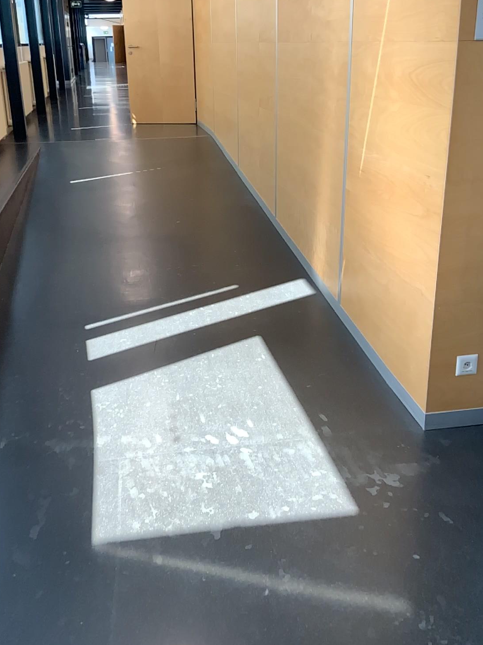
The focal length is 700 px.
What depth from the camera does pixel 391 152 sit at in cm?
314

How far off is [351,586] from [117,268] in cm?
300

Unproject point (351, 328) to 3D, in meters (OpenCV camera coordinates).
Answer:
(0.61, 0.03, 3.91)

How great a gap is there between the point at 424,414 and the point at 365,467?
0.41 meters

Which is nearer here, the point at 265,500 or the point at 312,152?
the point at 265,500

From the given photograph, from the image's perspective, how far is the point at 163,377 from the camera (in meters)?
3.47

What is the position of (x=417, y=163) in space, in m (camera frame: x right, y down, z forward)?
(0.72, -0.65, 2.86)

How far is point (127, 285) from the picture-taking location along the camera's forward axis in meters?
4.46

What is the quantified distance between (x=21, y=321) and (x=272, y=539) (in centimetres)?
222

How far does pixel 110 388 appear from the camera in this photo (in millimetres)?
3374

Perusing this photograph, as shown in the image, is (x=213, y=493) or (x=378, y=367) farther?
(x=378, y=367)

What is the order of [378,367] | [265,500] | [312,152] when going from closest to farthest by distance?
[265,500], [378,367], [312,152]

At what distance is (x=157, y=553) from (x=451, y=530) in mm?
992

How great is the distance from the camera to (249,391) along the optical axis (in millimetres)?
3360

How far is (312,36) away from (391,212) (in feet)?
5.03

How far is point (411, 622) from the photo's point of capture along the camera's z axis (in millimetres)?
2065

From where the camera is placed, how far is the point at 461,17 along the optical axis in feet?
8.05

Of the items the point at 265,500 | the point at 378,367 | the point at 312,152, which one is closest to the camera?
the point at 265,500

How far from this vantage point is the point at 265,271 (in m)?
4.68

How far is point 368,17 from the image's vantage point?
323cm

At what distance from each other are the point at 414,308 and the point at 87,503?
152 cm

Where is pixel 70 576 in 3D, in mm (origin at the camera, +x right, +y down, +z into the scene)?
(-539, 800, 2238)
